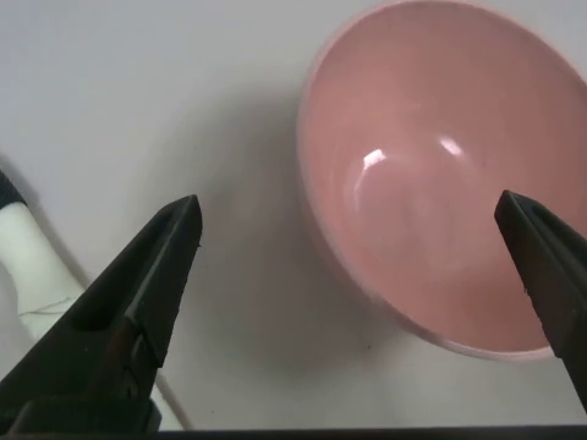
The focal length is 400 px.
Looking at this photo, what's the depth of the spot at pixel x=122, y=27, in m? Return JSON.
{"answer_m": 0.220}
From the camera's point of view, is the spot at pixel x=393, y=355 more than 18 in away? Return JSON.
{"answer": false}
